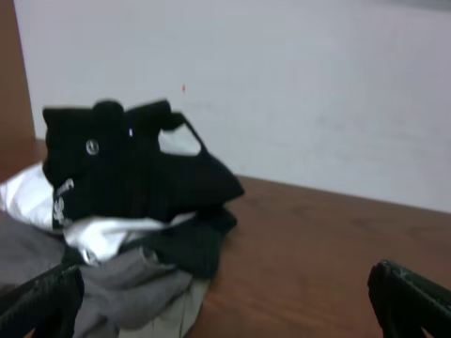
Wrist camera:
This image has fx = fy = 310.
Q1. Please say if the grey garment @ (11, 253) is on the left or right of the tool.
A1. Left

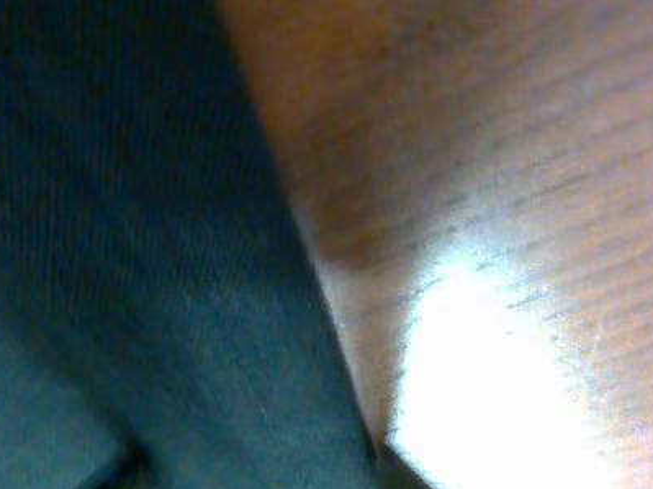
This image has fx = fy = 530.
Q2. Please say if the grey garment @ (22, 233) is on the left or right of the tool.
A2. Left

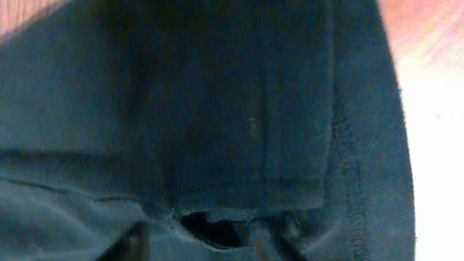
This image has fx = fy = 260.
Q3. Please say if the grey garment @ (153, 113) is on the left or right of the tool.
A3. Left

